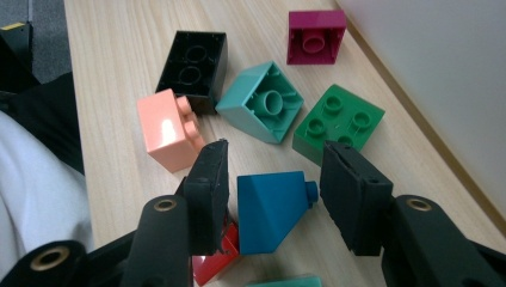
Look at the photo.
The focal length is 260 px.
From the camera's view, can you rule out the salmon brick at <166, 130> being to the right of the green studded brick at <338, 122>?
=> yes
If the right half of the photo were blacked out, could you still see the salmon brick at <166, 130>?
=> yes
